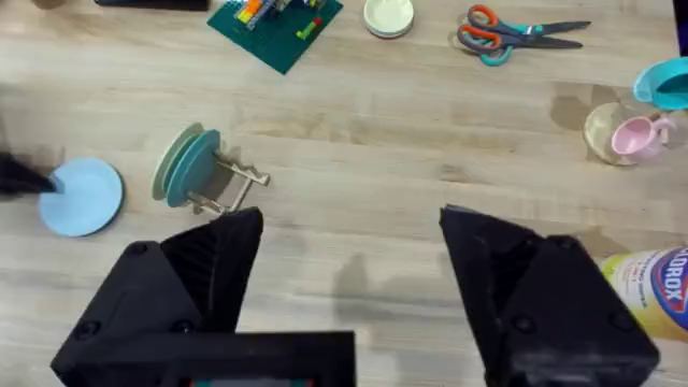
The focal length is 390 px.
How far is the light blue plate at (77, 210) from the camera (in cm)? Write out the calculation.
Real span ~ 11.6 cm
Edges: (62, 234), (101, 160)
Apparent span = sqrt((101 - 62)**2 + (234 - 160)**2) = 84 px
Depth = focal length * real span / apparent span = 390 * 11.6 / 84 = 53.9 cm
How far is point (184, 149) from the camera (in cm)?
47.2
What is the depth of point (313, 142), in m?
0.594
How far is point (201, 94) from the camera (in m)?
0.613
